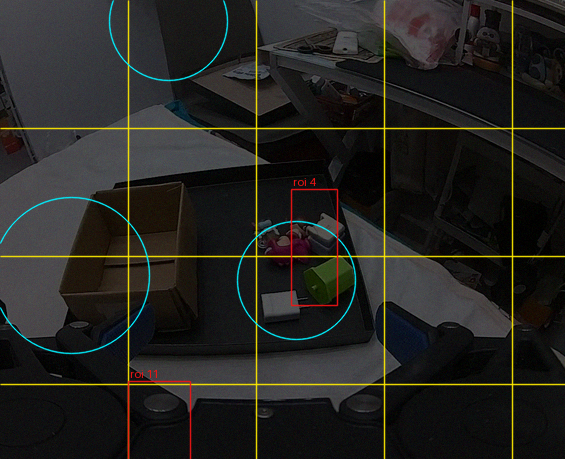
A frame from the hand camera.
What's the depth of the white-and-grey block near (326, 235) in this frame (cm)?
48.1
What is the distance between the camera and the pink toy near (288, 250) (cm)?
48.4
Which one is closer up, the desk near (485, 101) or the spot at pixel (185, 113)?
desk near (485, 101)
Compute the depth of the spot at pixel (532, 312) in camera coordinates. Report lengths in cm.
66.6
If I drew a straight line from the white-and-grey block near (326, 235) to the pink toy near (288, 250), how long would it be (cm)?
5.8
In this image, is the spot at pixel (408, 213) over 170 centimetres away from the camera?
no
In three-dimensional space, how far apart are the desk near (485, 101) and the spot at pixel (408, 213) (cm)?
73.6
